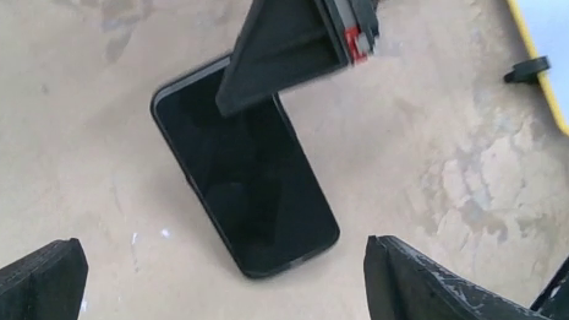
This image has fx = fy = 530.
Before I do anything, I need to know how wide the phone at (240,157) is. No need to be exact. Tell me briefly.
The phone at (240,157) is approximately 0.08m in width.
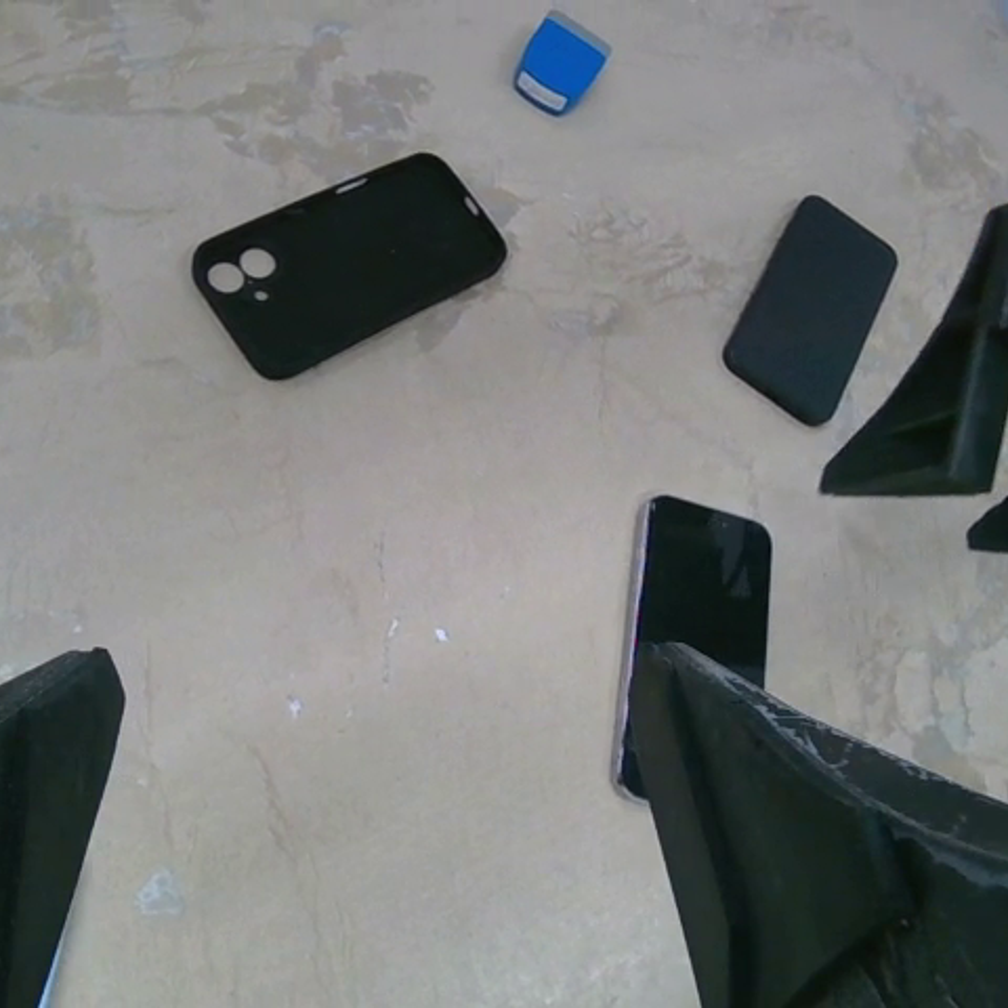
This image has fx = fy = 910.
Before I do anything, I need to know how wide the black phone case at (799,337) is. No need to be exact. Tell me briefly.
The black phone case at (799,337) is approximately 0.07m in width.
